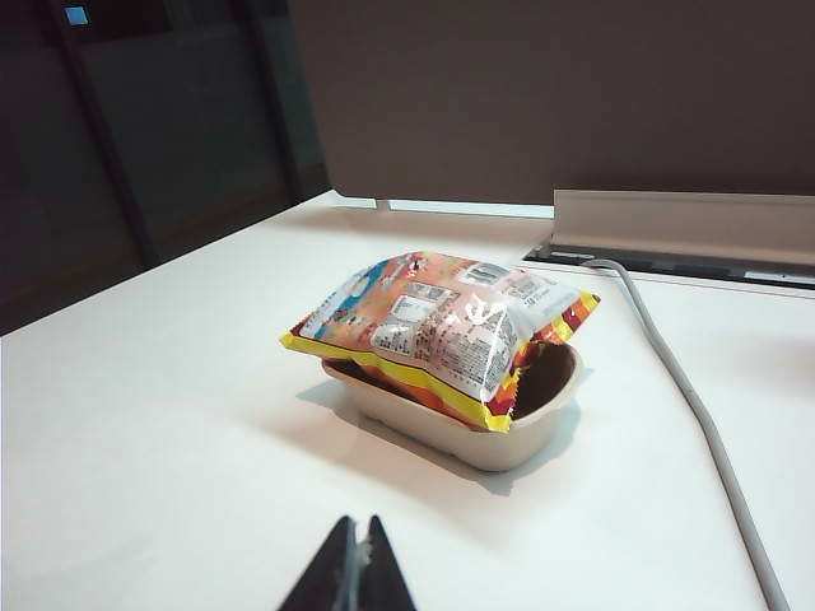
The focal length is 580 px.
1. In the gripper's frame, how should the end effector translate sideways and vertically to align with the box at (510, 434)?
6.0 centimeters to the right; 15.5 centimeters down
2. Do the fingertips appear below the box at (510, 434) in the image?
yes
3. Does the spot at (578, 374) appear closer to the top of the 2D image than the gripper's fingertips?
yes
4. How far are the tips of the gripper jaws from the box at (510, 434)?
24.7 centimeters
